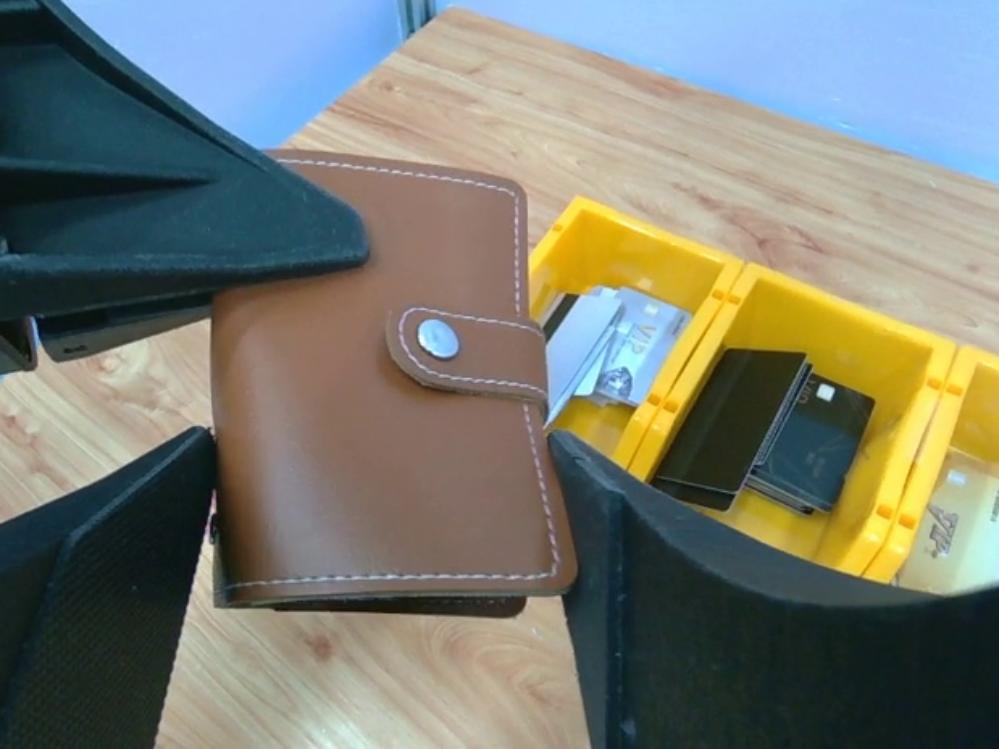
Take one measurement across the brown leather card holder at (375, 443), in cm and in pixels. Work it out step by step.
Physical size ≈ 7.0 cm
Edges: (212, 389), (546, 379)
Size in the image = √((546 - 212)² + (389 - 379)²) = 334 px
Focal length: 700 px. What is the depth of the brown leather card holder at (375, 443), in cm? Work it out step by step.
Distance from the camera = focal length · physical size / size in the image = 700 · 7.0 / 334 = 14.7 cm
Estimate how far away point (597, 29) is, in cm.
67.8
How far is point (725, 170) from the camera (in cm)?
58.5
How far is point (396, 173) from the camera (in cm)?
16.8
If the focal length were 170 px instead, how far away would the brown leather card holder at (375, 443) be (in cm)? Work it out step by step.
Distance from the camera = focal length · physical size / size in the image = 170 · 7.0 / 334 = 3.6 cm
